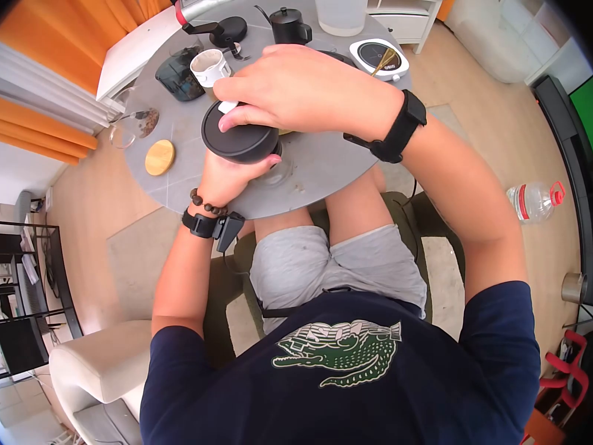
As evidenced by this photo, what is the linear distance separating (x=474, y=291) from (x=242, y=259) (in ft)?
1.960

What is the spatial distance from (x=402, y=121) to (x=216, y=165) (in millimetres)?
246

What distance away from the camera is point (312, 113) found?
0.185 metres

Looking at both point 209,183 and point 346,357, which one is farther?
point 209,183

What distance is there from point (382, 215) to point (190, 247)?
403mm

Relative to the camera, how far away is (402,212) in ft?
1.968

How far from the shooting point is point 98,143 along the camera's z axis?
1303 millimetres

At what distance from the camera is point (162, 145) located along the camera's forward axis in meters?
0.425

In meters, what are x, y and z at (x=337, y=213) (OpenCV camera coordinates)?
(0.101, -0.023, 0.551)

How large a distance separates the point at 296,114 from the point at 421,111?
115 mm

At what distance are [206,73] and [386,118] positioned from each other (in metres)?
0.330

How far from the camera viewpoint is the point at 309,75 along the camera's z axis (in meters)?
0.170

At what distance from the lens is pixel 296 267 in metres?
0.521

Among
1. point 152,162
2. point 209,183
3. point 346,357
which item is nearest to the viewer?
point 346,357

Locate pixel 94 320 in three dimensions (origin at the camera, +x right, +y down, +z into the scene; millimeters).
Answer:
(-1718, 825, 1223)

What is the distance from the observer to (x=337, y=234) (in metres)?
0.564

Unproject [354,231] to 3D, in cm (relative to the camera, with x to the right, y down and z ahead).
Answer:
(13.4, 2.1, 52.0)

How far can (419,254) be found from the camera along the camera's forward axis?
2.019 feet

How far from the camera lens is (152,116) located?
45.4 centimetres

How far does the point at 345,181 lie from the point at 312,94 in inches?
9.88

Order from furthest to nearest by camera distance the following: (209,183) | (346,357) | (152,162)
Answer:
(152,162), (209,183), (346,357)
